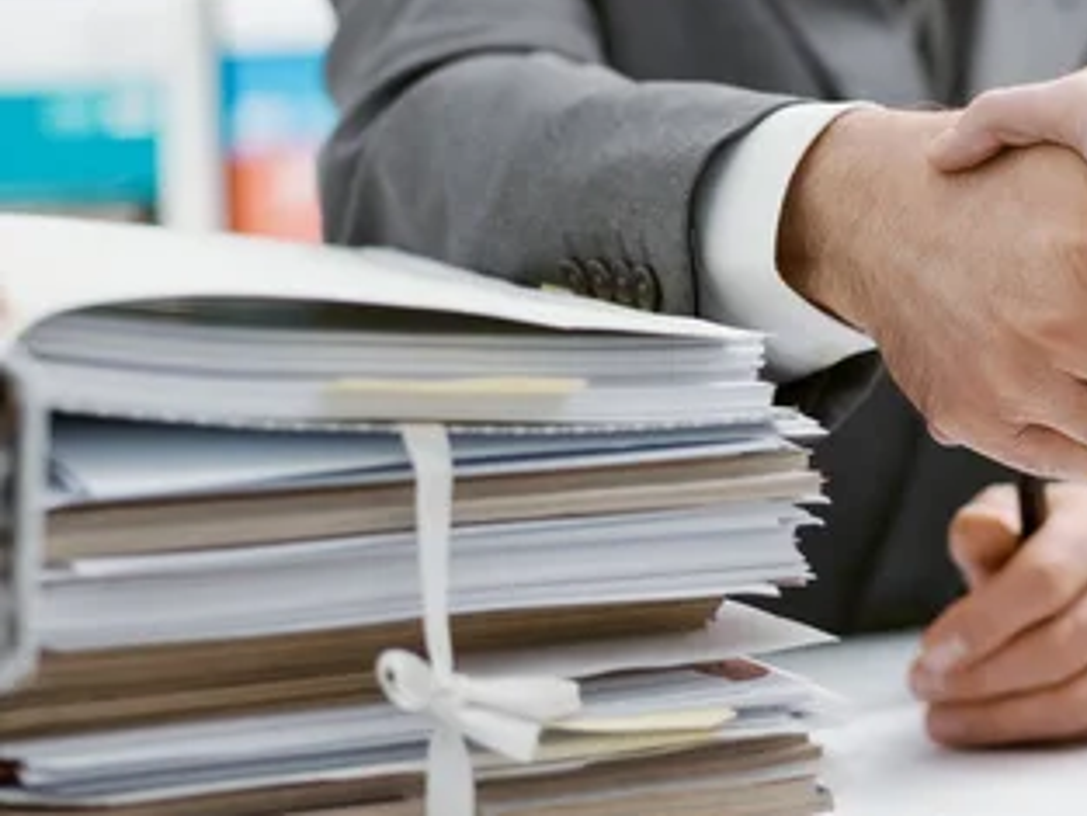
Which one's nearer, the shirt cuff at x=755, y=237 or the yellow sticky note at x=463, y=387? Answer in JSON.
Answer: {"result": "yellow sticky note"}
